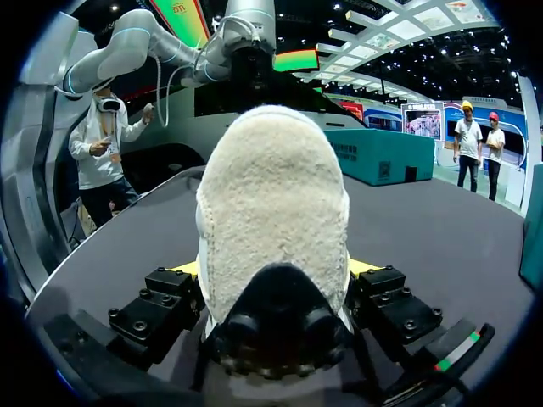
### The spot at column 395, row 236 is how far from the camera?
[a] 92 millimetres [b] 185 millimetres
b

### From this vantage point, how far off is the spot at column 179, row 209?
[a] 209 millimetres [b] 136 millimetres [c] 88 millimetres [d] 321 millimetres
d

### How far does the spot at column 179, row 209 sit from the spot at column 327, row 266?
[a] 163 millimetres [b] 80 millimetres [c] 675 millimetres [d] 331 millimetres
d

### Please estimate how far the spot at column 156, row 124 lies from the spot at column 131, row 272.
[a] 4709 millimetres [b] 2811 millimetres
b

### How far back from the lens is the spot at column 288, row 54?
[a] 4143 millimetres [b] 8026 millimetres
a

